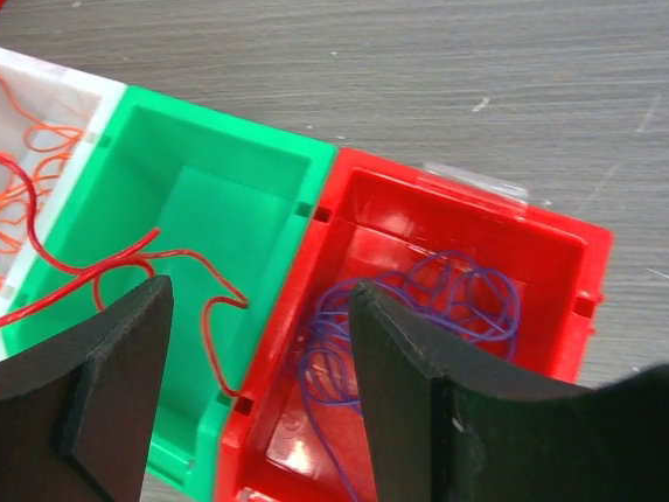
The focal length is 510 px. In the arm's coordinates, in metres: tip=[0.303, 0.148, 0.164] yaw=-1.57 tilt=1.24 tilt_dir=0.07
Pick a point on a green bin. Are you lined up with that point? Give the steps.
Green bin: pixel (245, 193)
Where the gripper would land if lowered straight down: (296, 330)
Error right in the image ≈ -0.040 m
Error up in the image ≈ 0.098 m
Image right, in the arm's axes = (cos(yaw), sin(yaw)) = (cos(-1.57), sin(-1.57)) = (0.001, -1.000)
Image up, in the arm's axes = (-sin(yaw), cos(yaw)) = (1.000, 0.001)
Move = error right × image right + error up × image up = -0.040 × (0.001, -1.000) + 0.098 × (1.000, 0.001) = (0.098, 0.040) m
Target = tip + move = (0.303, 0.148) + (0.098, 0.040) = (0.401, 0.188) m
Distance to move = √(0.098² + 0.040²) = 0.106 m
Lined up (within 0.02 m)? 0.106 ≥ 0.02, so no
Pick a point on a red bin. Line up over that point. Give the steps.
Red bin: pixel (524, 234)
Where the gripper would land if lowered straight down: (296, 330)
Error right in the image ≈ 0.100 m
Error up in the image ≈ 0.038 m
Image right, in the arm's axes = (cos(yaw), sin(yaw)) = (cos(-1.57), sin(-1.57)) = (0.001, -1.000)
Image up, in the arm's axes = (-sin(yaw), cos(yaw)) = (1.000, 0.001)
Move = error right × image right + error up × image up = 0.100 × (0.001, -1.000) + 0.038 × (1.000, 0.001) = (0.038, -0.100) m
Target = tip + move = (0.303, 0.148) + (0.038, -0.100) = (0.341, 0.048) m
Distance to move = √(0.038² + (-0.100)²) = 0.107 m
Lined up before moving (within 0.02 m)? 0.107 ≥ 0.02, so no
